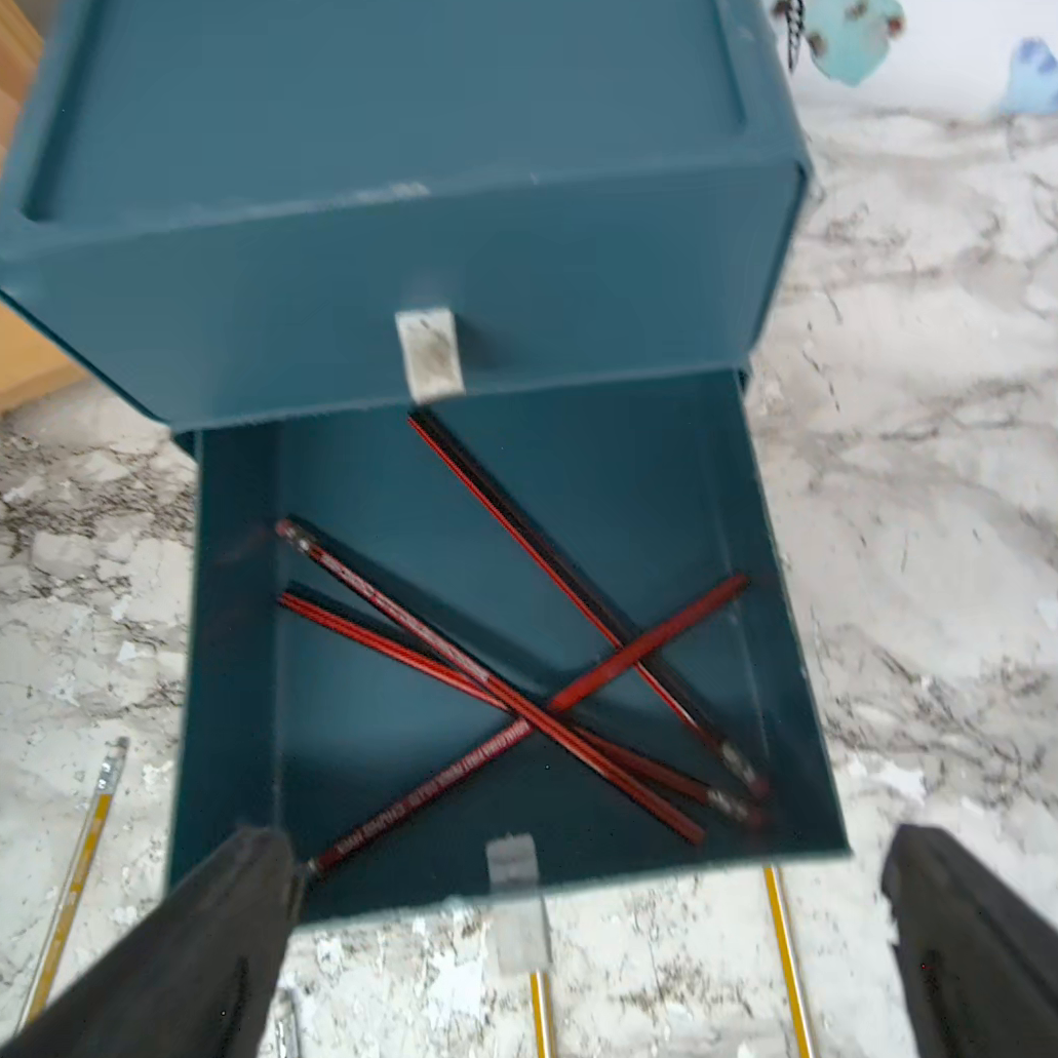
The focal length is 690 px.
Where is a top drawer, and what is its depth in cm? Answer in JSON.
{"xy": [382, 94], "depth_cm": 16.4}
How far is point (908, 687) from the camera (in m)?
0.317
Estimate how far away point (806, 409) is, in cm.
37.6
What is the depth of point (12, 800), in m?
0.321
